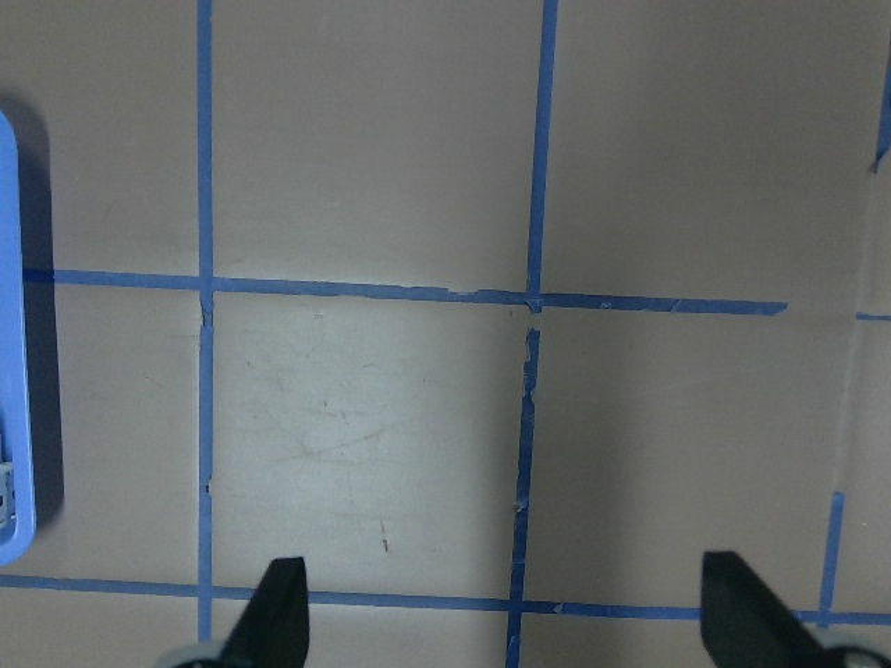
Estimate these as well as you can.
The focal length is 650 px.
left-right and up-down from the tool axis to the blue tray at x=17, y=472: 32.5 centimetres left, 7.4 centimetres down
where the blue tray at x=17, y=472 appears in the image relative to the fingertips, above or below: above
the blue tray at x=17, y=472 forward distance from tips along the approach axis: 29.3 centimetres
